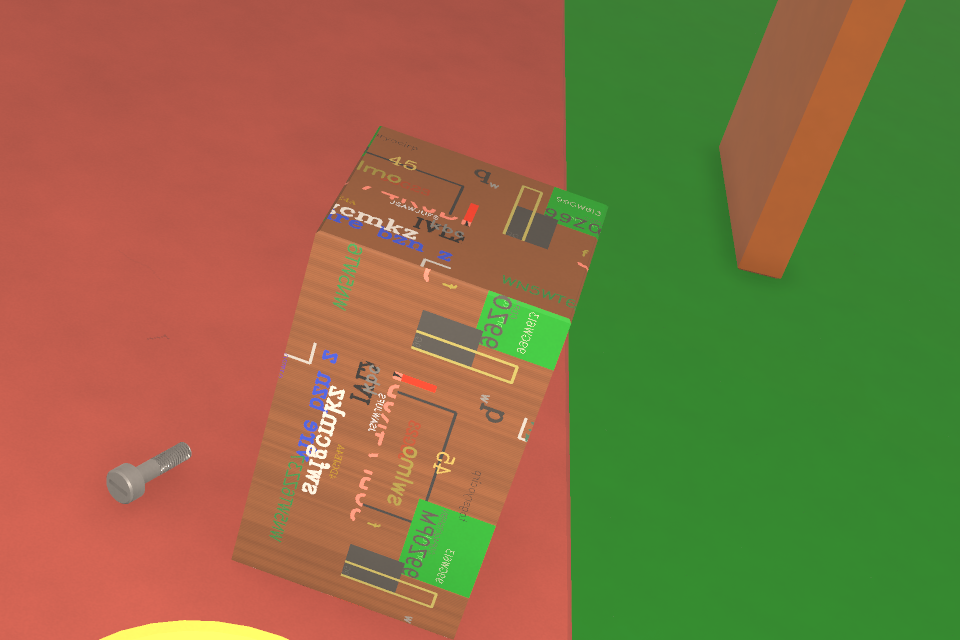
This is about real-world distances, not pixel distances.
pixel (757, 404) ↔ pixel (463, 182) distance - 1.71 m.
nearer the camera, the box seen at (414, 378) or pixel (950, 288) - The box seen at (414, 378).
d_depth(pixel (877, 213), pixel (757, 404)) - 0.49 m.
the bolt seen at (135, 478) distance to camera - 0.53 m.
